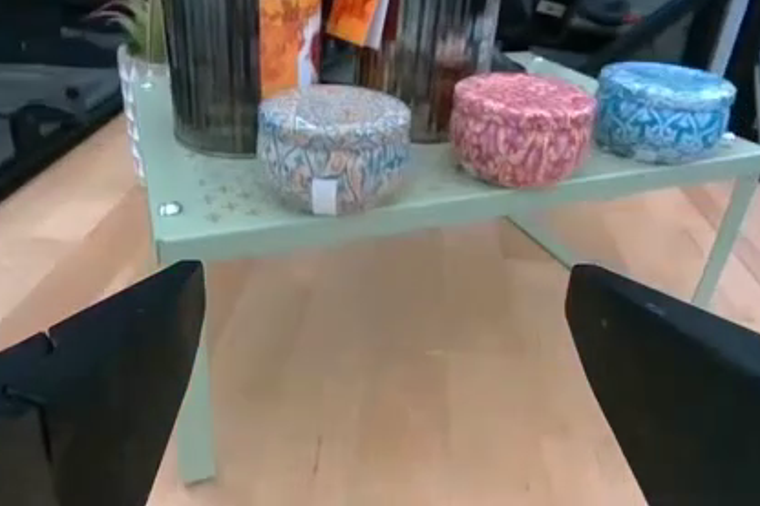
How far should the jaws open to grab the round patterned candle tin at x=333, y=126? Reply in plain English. About 5.9 centimeters, judging by the image.
